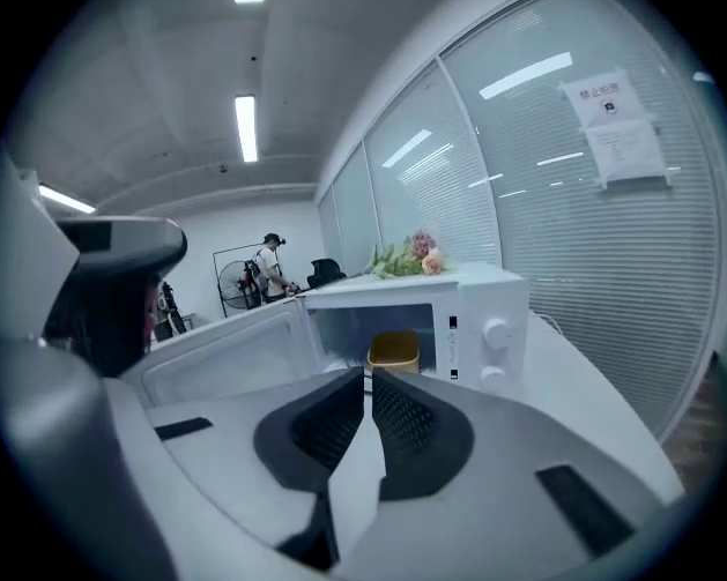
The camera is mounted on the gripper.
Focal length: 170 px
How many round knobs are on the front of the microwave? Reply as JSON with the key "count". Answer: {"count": 2}
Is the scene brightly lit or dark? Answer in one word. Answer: Bright
What distance separates the spot at pixel (499,239) from the camera, in centimetres? Round it. Leave out the unit. Answer: 81
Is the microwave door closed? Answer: No, it's open.
Judging from the image, how far is the microwave at (495,306) from the spot at pixel (420,185), in centimetres? Round it. Leave out the unit. Answer: 133
